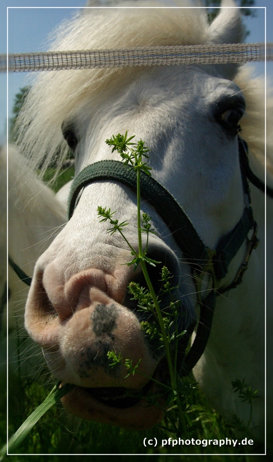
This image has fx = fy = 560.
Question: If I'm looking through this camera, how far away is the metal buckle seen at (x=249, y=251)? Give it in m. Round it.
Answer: 0.73 m

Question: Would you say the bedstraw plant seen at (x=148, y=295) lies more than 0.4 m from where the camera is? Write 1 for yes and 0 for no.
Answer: 1

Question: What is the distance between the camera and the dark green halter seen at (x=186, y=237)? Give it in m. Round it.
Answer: 0.59 m

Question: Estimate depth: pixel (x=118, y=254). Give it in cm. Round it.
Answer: 52 cm

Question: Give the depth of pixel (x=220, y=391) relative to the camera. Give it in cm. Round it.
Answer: 85 cm

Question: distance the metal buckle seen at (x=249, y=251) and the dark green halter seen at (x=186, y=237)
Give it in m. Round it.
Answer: 0.17 m

